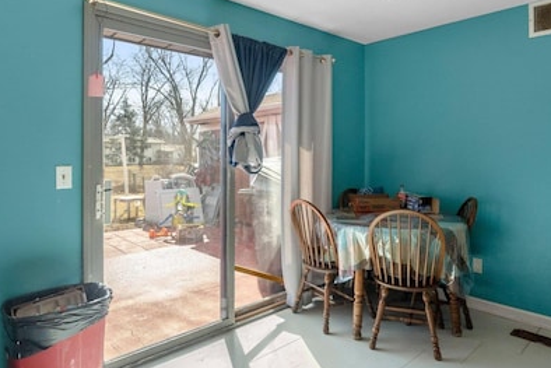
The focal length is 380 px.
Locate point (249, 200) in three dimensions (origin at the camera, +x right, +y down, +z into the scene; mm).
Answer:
(-191, 121, 3036)

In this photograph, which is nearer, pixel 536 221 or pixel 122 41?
pixel 122 41

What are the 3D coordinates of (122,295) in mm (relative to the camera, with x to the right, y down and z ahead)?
(-922, 670, 2459)

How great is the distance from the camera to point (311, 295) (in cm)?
331

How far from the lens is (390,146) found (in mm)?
3594

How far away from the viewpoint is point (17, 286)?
6.63 ft

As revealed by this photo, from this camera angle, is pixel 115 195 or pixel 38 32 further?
pixel 115 195

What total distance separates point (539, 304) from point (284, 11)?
2.91 metres

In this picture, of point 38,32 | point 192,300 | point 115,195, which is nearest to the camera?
point 38,32

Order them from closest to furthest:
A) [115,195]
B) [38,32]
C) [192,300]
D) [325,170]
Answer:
[38,32]
[115,195]
[192,300]
[325,170]

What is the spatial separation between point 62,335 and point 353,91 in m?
2.99

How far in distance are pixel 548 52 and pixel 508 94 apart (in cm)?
38

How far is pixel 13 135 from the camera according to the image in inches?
77.2

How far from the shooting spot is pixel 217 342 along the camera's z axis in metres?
2.68

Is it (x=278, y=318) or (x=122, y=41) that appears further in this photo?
(x=278, y=318)

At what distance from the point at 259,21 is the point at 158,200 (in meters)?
1.55

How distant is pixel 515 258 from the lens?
2.85 metres

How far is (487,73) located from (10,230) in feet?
10.9

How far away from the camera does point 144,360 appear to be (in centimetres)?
244

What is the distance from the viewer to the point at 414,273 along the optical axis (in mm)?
2368

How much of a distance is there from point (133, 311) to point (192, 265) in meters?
0.45

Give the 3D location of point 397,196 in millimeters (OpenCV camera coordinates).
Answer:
(1059, 100, 3235)

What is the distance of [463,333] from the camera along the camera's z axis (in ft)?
8.76
